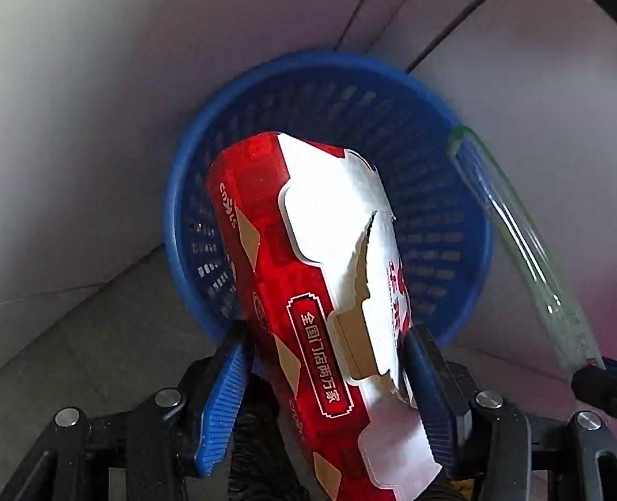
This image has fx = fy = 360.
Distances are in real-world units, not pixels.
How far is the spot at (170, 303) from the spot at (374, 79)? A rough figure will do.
0.61 metres
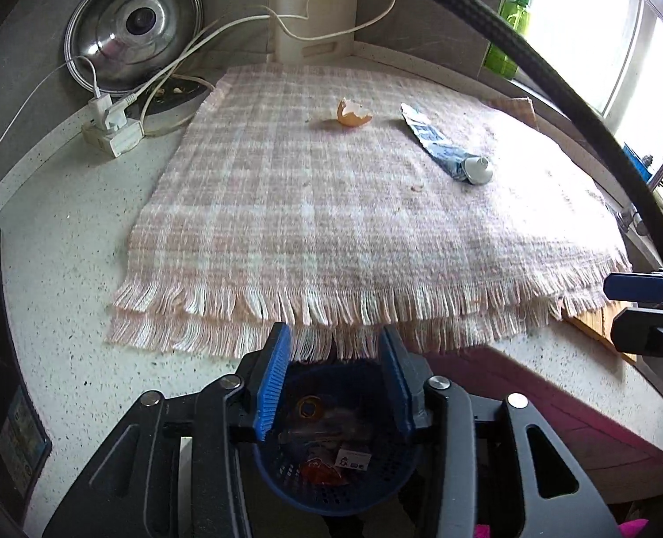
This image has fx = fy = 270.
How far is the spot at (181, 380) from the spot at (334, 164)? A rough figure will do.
0.23 metres
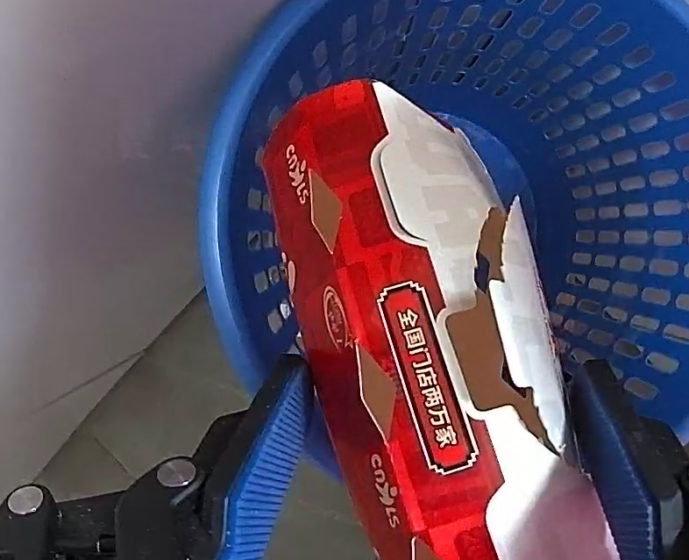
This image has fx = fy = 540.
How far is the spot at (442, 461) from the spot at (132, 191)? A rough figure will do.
0.18 metres
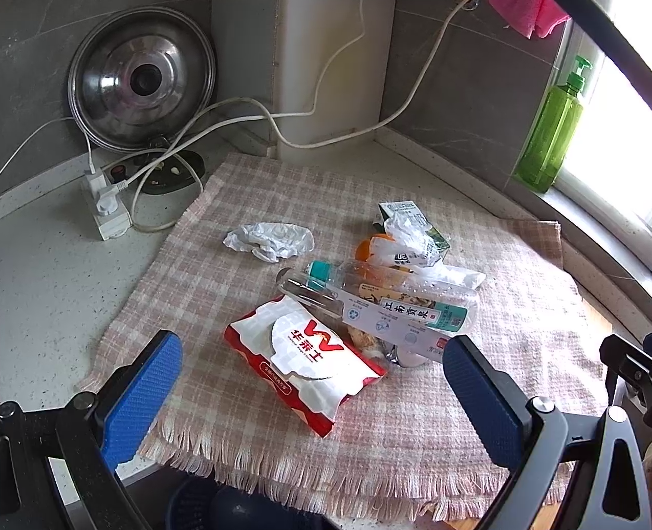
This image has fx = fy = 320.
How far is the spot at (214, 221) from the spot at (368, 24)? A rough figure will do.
0.46 metres
